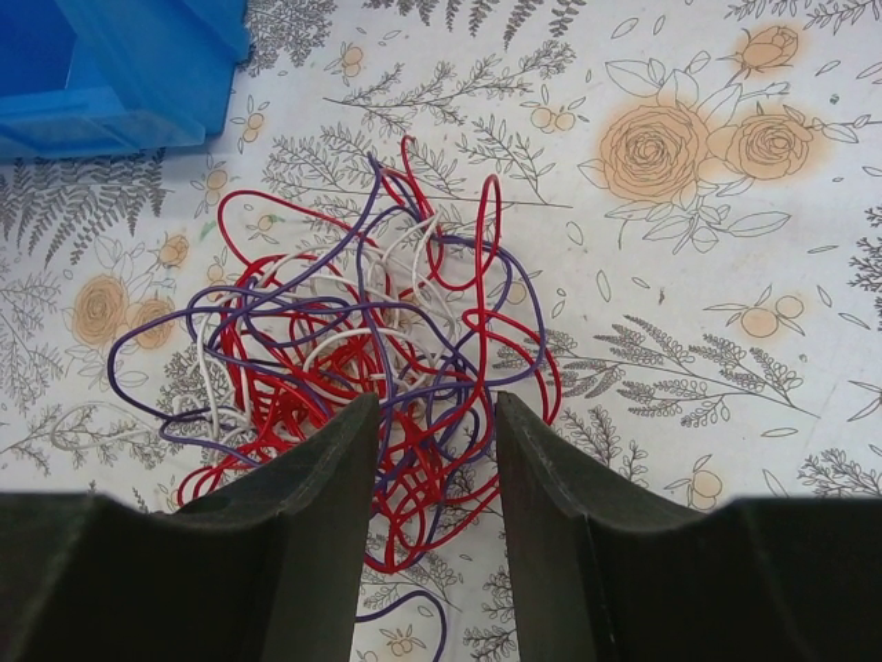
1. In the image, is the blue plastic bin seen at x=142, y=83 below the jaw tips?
No.
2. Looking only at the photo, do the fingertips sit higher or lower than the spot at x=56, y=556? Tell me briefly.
In the photo, the fingertips appear higher than the spot at x=56, y=556.
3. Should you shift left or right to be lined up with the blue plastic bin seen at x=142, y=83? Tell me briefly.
Should be left.
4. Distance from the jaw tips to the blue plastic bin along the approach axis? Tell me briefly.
Roughly 14.6 cm.
